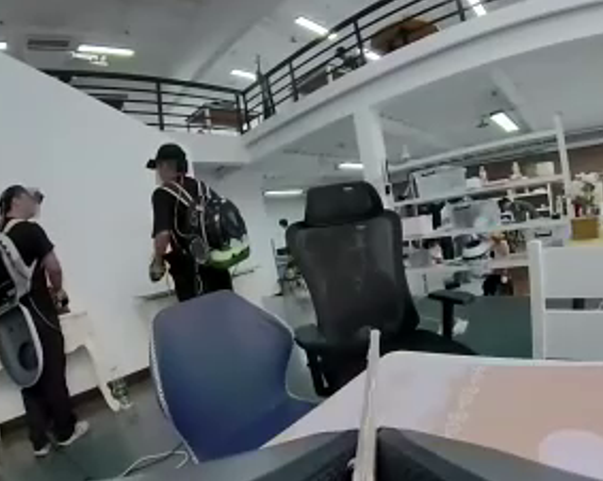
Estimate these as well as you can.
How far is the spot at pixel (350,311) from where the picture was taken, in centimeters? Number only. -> 129.6
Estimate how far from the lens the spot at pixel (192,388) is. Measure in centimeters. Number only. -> 81.4
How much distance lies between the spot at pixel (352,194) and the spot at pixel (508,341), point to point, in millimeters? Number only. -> 1715
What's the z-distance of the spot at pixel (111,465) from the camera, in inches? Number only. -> 57.5
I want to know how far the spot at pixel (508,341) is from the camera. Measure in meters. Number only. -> 1.987
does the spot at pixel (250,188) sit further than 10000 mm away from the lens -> no
